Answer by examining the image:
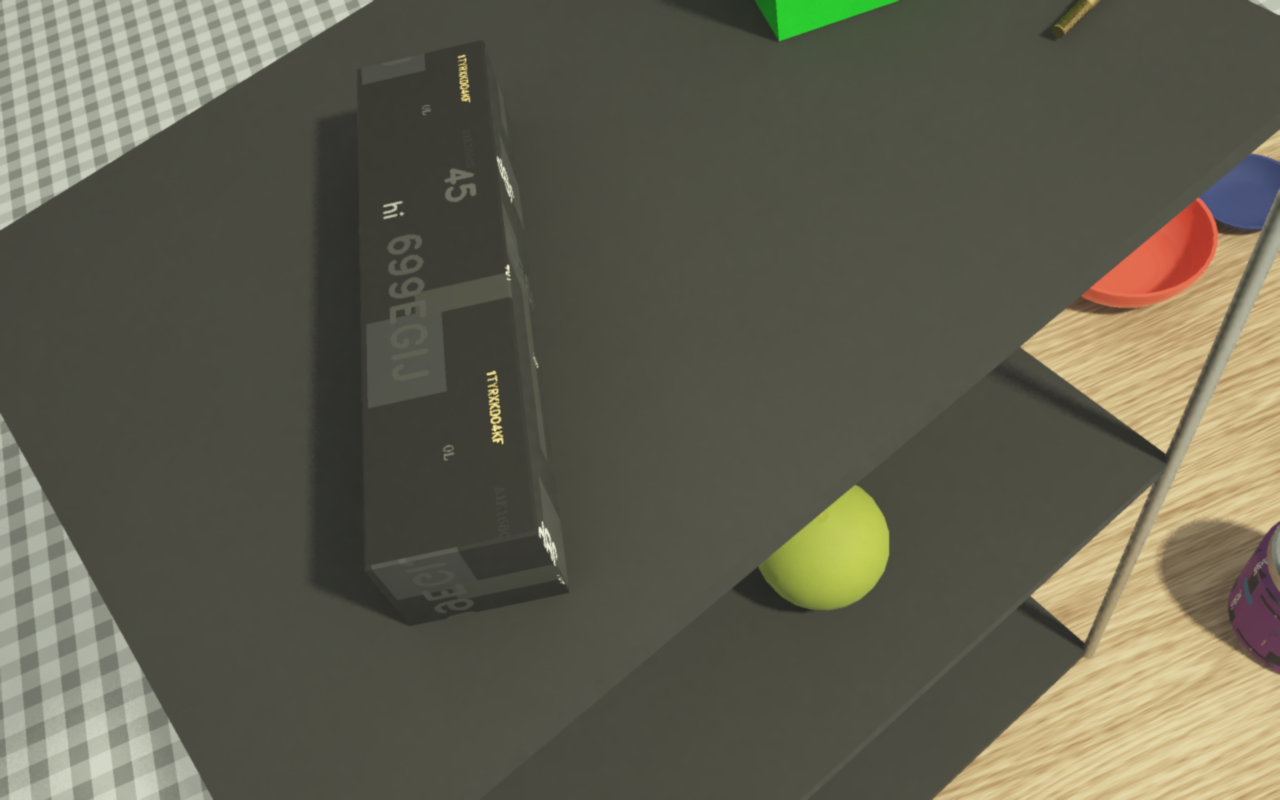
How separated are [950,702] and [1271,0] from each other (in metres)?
1.73

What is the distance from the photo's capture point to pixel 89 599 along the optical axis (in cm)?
170.5

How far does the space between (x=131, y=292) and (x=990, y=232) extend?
28.2cm

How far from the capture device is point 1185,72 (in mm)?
370

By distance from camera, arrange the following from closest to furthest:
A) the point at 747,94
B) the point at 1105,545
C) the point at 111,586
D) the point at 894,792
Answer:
1. the point at 111,586
2. the point at 747,94
3. the point at 894,792
4. the point at 1105,545

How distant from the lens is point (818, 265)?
0.35 metres

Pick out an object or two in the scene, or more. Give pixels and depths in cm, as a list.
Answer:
- bolt (1072, 17): 38.3 cm

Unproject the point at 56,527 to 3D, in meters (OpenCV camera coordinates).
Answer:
(-0.902, 0.197, 1.786)

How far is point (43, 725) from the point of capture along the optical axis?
5.264 ft

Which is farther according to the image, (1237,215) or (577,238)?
(1237,215)

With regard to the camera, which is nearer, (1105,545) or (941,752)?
(941,752)

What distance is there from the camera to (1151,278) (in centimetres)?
95.0

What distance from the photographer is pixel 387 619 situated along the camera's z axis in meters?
0.31

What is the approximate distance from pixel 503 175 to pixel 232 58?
88.35 inches

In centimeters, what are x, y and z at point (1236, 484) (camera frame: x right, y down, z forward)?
(43.7, 6.2, 84.6)

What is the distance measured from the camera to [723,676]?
552mm

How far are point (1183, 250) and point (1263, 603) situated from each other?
0.34 m

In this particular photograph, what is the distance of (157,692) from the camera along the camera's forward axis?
0.31m
